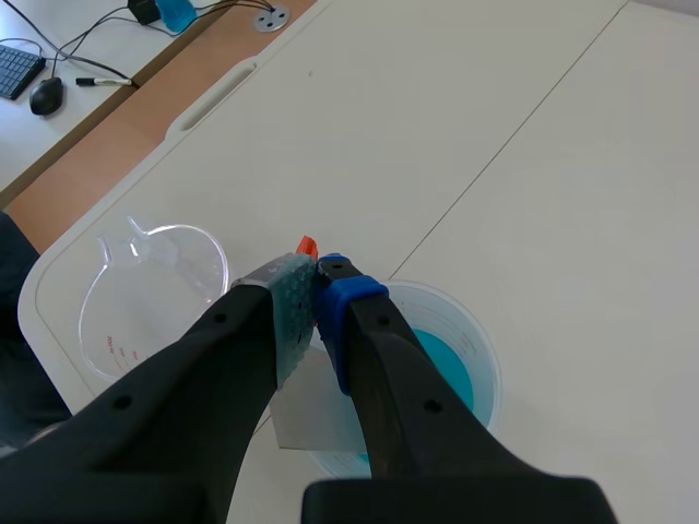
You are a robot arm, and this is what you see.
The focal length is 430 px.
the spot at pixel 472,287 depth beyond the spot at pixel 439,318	8.0 centimetres
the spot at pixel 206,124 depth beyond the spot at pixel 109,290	14.8 centimetres
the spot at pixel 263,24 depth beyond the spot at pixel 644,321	56.7 centimetres
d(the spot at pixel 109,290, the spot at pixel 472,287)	23.0 centimetres
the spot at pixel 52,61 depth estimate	91.0 centimetres
